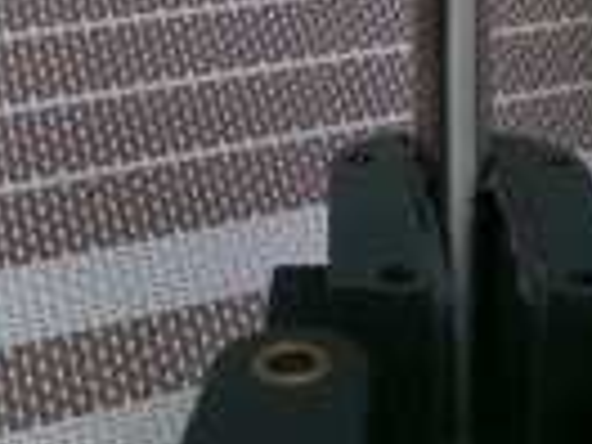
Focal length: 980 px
estimated depth of the striped placemat seen at <109, 33> - 0.157 metres
point <374, 47> camera distance - 0.162 metres
camera depth of point <540, 91> - 0.162 metres
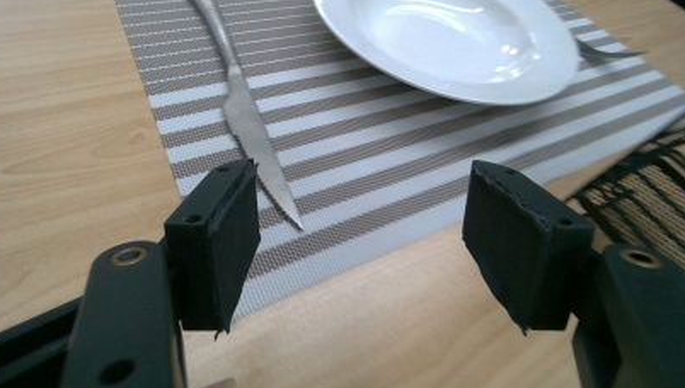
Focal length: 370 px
estimated depth of the striped placemat seen at <387, 177> - 0.226 metres
point <544, 119> camera distance - 0.286 metres
camera depth of the silver table knife seen at <242, 116> - 0.230 metres
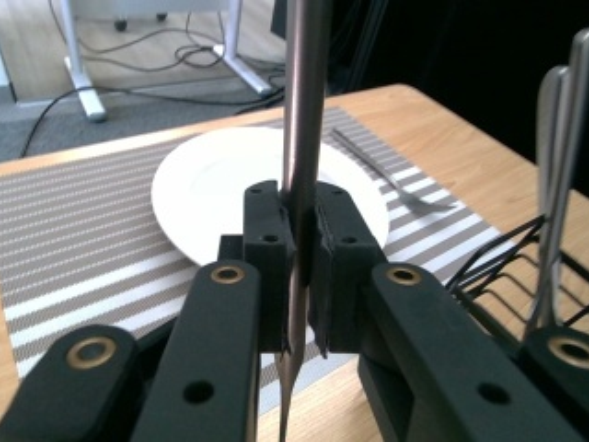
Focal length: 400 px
estimated depth of point <24, 153> - 1.316 metres
point <523, 260> camera distance - 0.415 metres
camera depth of the knife seen at <304, 139> - 0.090 metres
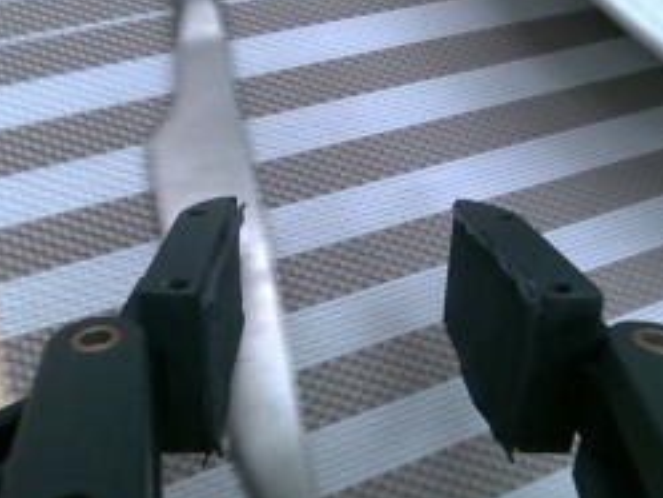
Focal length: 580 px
estimated depth of the table knife seen at <256, 288> - 0.115 metres
point <25, 286> camera distance - 0.109 metres
camera depth of point <195, 187> - 0.122 metres
